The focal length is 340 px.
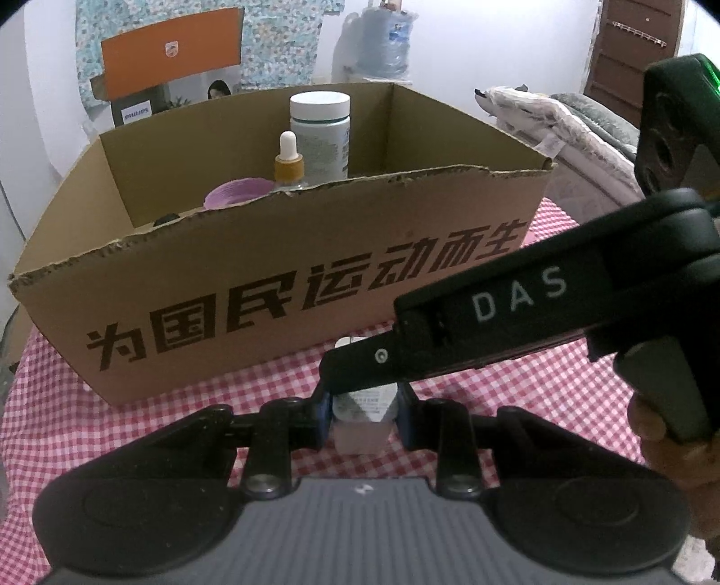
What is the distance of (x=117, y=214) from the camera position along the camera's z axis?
250 mm

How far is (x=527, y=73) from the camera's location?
190.5cm

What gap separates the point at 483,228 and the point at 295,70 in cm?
181.6

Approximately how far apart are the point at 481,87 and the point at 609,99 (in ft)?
4.537

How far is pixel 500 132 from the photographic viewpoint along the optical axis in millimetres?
214

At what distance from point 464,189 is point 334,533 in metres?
0.165

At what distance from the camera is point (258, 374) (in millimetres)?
199

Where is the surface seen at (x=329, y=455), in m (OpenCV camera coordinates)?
(-0.018, 0.080, 0.168)

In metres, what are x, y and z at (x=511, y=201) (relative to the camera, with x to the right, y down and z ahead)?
(0.093, -0.066, 0.188)

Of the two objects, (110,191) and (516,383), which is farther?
(110,191)

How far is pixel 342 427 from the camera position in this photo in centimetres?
11.8

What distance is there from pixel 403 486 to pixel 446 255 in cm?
16.4

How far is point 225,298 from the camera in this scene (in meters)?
0.151

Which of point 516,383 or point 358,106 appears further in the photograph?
point 358,106

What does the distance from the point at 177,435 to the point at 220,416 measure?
0.017 meters

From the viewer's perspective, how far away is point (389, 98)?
323 mm

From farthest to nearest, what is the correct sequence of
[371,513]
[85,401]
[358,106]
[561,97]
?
[561,97]
[358,106]
[85,401]
[371,513]

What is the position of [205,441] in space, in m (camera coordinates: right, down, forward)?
(-0.041, 0.035, 0.076)

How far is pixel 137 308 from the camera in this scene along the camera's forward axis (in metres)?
0.130

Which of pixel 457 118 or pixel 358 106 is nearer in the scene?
pixel 457 118

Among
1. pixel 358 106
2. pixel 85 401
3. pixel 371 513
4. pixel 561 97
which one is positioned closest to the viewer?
pixel 371 513

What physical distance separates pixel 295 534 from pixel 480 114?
104.51 inches

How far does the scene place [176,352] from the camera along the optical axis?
16.2cm
